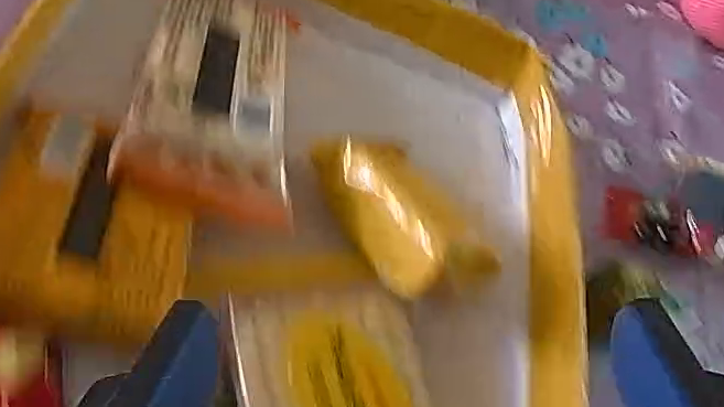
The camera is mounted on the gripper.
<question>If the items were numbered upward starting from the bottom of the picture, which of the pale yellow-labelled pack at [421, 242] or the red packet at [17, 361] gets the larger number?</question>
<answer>the pale yellow-labelled pack</answer>
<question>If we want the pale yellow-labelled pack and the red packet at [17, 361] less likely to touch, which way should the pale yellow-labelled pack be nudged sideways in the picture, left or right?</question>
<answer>right</answer>
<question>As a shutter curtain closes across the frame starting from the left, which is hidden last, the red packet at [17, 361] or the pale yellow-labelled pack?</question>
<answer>the pale yellow-labelled pack</answer>
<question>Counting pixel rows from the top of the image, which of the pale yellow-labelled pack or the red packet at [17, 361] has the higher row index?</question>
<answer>the red packet</answer>
